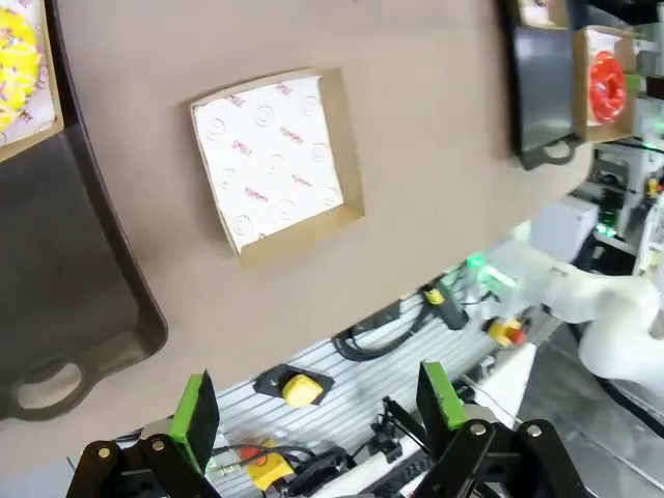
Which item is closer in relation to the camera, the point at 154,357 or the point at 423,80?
the point at 154,357

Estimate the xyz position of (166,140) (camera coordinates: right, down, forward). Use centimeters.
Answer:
(-12.5, -9.1, 26.8)

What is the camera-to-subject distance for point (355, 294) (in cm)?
42.9

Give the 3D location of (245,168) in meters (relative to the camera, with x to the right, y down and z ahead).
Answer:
(-0.068, -0.075, 0.310)

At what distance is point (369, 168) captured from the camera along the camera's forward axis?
37.8 cm

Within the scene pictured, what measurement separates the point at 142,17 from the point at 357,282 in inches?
13.45

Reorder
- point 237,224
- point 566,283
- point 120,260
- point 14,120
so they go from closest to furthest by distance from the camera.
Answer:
point 14,120 → point 120,260 → point 237,224 → point 566,283

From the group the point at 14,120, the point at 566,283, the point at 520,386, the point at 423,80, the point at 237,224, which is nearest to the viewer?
the point at 14,120

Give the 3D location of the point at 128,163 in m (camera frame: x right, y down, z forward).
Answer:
(-0.153, -0.072, 0.258)

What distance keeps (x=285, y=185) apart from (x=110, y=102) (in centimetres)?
16.9

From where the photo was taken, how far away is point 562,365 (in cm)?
327.6

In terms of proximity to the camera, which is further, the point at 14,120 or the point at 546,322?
the point at 546,322

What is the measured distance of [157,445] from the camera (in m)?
0.09

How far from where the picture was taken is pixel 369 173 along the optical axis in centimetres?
38.1

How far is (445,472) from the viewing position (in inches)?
3.06

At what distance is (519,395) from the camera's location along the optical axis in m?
1.16

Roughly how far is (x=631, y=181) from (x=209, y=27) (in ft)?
7.33

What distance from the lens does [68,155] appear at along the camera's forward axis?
22.7cm

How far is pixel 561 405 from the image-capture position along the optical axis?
9.918 feet

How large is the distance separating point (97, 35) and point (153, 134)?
9.4 centimetres

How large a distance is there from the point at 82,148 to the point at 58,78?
56 mm

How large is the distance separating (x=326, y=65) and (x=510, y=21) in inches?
10.90

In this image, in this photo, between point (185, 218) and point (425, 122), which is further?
point (425, 122)
